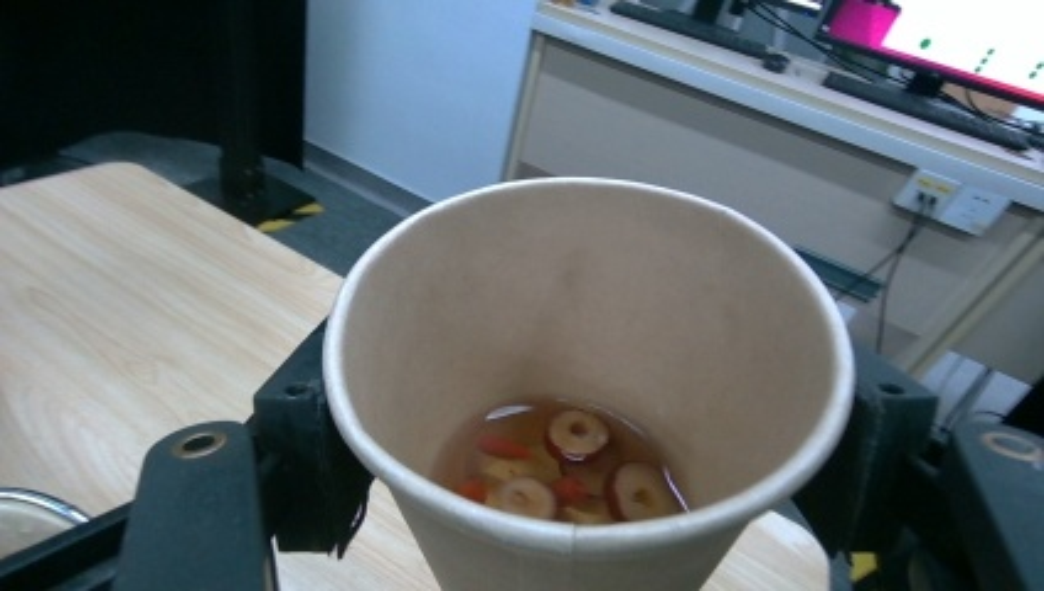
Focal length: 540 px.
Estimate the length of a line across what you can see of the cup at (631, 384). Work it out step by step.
Actual size ≈ 6.6 cm
Endpoints: (328, 384), (850, 384)
Size in pixels = 850 - 328 = 522 px
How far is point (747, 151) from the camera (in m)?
1.253
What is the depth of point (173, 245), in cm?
51.1
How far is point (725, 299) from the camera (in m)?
0.096
